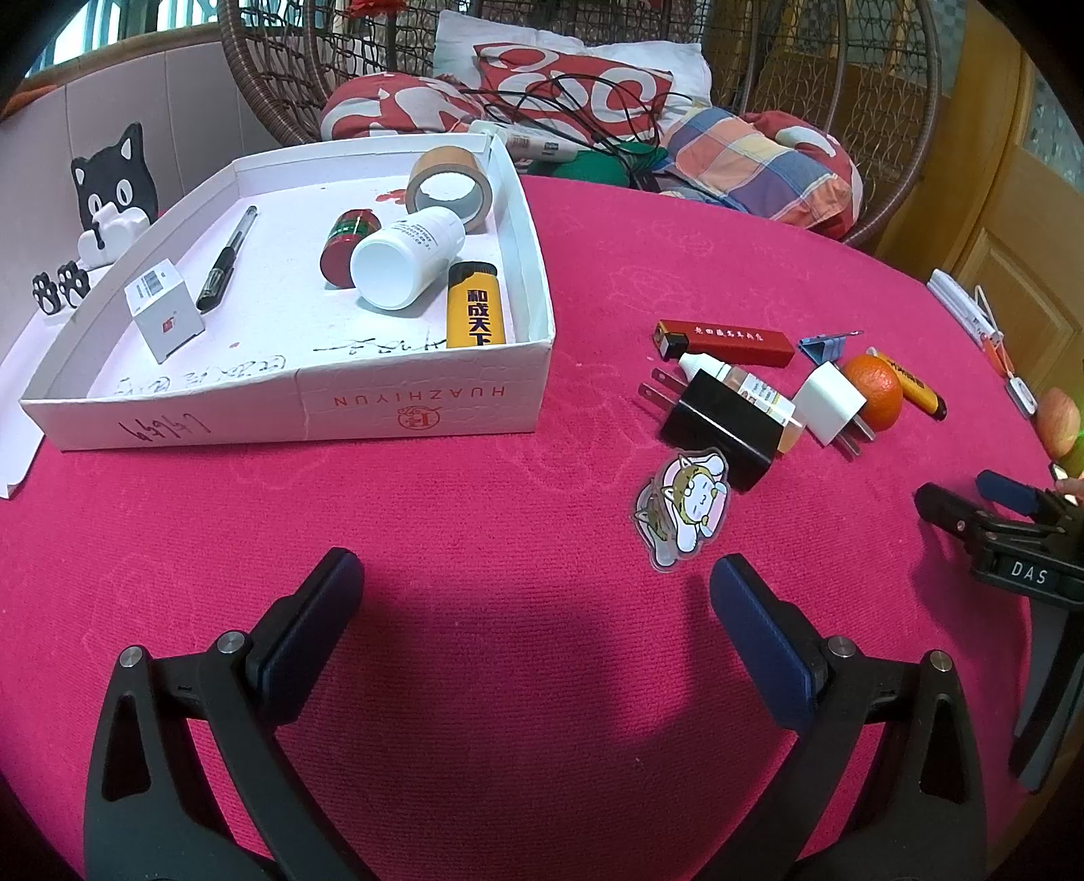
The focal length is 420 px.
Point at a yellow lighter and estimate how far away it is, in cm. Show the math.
Pixel: (476, 309)
Edge pixels: (446, 306), (500, 301)
Apparent span = sqrt((500 - 446)**2 + (306 - 301)**2) = 54 px
Physical span ~ 2.3 cm
Depth = focal length * physical span / apparent span = 420 * 2.3 / 54 = 17.9 cm
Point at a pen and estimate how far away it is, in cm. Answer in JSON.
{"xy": [229, 261], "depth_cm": 18.7}
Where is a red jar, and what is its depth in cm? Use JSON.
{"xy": [346, 241], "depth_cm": 16.7}
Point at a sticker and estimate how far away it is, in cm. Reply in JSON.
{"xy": [685, 516], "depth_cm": 12.1}
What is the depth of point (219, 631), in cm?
9.1
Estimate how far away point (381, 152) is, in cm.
27.7
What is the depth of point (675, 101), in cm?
56.3
